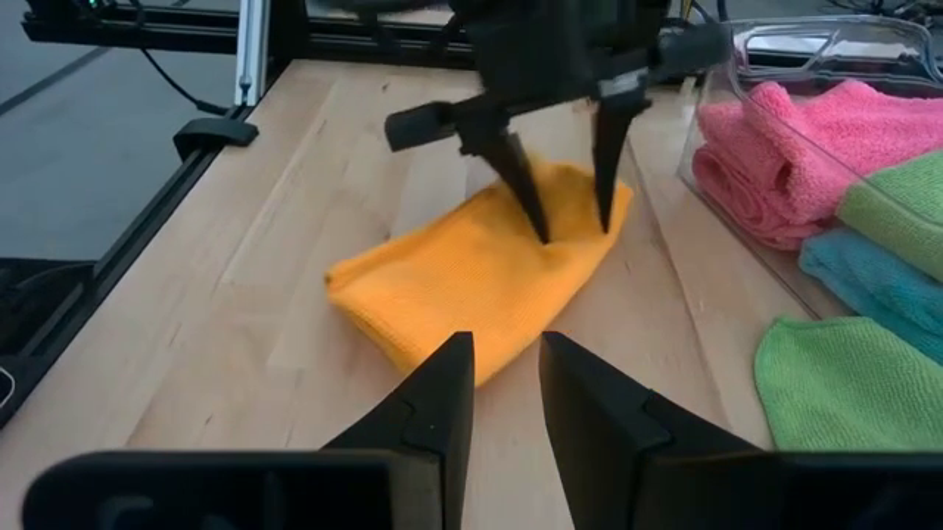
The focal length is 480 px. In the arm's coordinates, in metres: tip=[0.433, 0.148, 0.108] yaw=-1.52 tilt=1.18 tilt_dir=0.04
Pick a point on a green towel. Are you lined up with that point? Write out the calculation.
Green towel: at (849, 387)
Going straight down, the gripper lands: below the picture
Gap right in the picture ≈ 0.184 m
Gap up in the picture ≈ 0.066 m
Picture right, in the arm's axes = (cos(yaw), sin(yaw)) = (cos(-1.52), sin(-1.52)) = (0.051, -0.999)
Picture up, in the arm's axes = (-sin(yaw), cos(yaw)) = (0.999, 0.051)
Move = gap right * picture right + gap up * picture up = 0.184 * (0.051, -0.999) + 0.066 * (0.999, 0.051) = (0.075, -0.180) m
Target = tip + move = (0.433, 0.148) + (0.075, -0.180) = (0.508, -0.032) m
Length of the move = sqrt(0.075^2 + (-0.180)^2) = 0.195 m
Lined up (within 0.02 m)? 0.195 >= 0.02, so no
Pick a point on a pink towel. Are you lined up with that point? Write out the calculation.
Pink towel: at (771, 177)
Going straight down, the gripper lands: below the picture
Gap right in the picture ≈ 0.177 m
Gap up in the picture ≈ 0.183 m
Picture right, in the arm's axes = (cos(yaw), sin(yaw)) = (cos(-1.52), sin(-1.52)) = (0.051, -0.999)
Picture up, in the arm's axes = (-sin(yaw), cos(yaw)) = (0.999, 0.051)
Move = gap right * picture right + gap up * picture up = 0.177 * (0.051, -0.999) + 0.183 * (0.999, 0.051) = (0.192, -0.167) m
Target = tip + move = (0.433, 0.148) + (0.192, -0.167) = (0.625, -0.019) m
Length of the move = sqrt(0.192^2 + (-0.167)^2) = 0.254 m
Lined up (within 0.02 m)? 0.254 >= 0.02, so no
